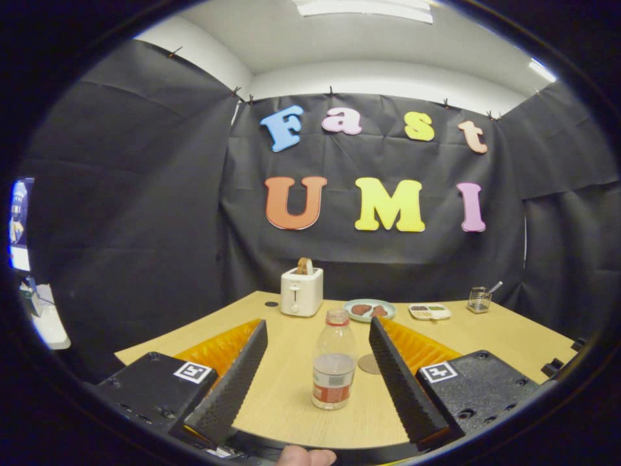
Tell me the distance from the camera to the white toaster at pixel (x=301, y=292). No need to be exact. Write numbers in words.
six hundred eighty-one millimetres
I'm trying to tell which is farther from the camera, the wooden table at pixel (x=286, y=395) or the round brown coaster at pixel (x=367, y=364).
the round brown coaster
Can you tell how far the small divided tray at pixel (x=429, y=311) is from the camera? No need to be exact. Write numbers in words.
six hundred forty-seven millimetres
If I'm looking through this camera, how far away is the surface at (x=266, y=119)? No need to be exact. Write numbers in words.
one thousand one hundred fifty-seven millimetres
What's the length of the vector from the wooden table at pixel (x=286, y=395) to the white toaster at pixel (x=301, y=292)? No need to be exact. Write numbers in words.
four hundred thirty-one millimetres
is the surface at (x=260, y=205) closer than 520 millimetres to the camera
no
Do you think the surface at (x=350, y=265) or the surface at (x=240, y=114) is closer to the camera?
the surface at (x=350, y=265)
Say whether the surface at (x=195, y=338) sits closer to the lens than the surface at (x=359, y=252) does.
yes
